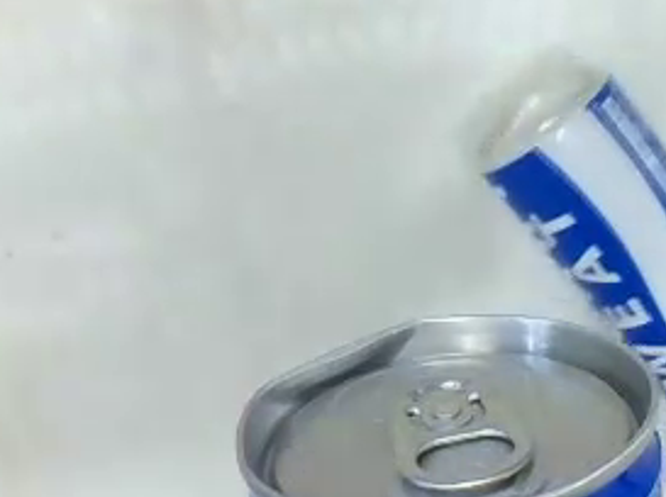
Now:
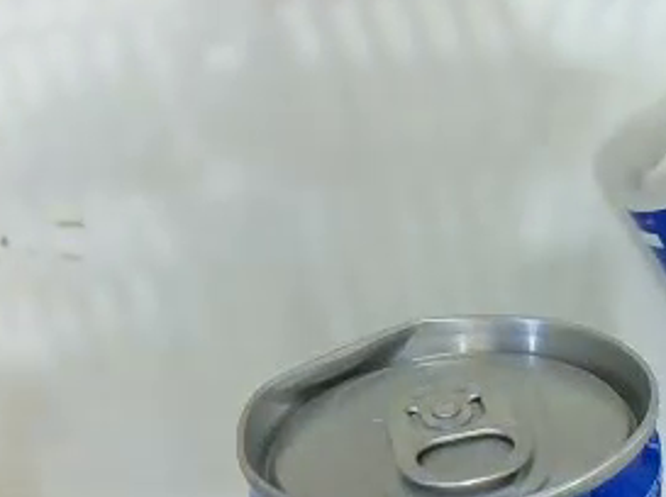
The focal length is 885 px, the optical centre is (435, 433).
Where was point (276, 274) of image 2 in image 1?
[221, 256]
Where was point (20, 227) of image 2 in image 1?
[22, 243]
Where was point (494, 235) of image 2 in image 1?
[384, 206]
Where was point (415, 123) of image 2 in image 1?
[313, 128]
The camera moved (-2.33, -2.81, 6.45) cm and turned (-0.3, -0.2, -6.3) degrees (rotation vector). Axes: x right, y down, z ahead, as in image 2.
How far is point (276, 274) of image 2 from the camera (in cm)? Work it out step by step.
In image 1: (221, 256)
Lens distortion: too large to triangulate
Depth by eye ≈ 22.9 cm
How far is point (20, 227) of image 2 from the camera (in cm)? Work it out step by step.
In image 1: (22, 243)
Lens distortion: too large to triangulate
Depth by eye ≈ 21.6 cm
